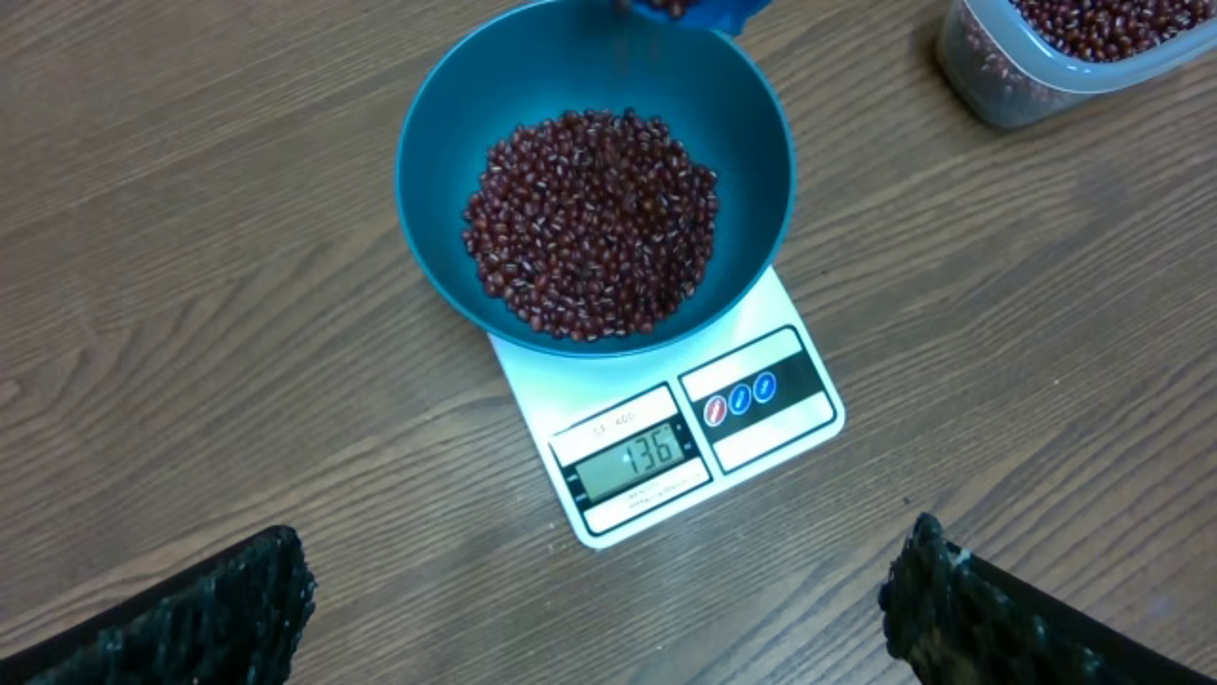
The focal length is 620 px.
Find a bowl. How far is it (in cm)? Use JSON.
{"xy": [436, 141], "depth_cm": 28.4}
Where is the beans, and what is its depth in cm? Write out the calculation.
Pixel: (594, 221)
Edge pixels: (464, 225), (714, 225)
Apparent size = 714 - 464 = 250 px
True size: about 12.5 cm
Distance = focal length * true size / apparent size = 620 * 12.5 / 250 = 31.0 cm
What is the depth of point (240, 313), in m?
0.35
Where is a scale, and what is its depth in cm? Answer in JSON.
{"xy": [772, 411], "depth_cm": 32.1}
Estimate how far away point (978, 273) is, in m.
0.36
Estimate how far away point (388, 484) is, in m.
0.33
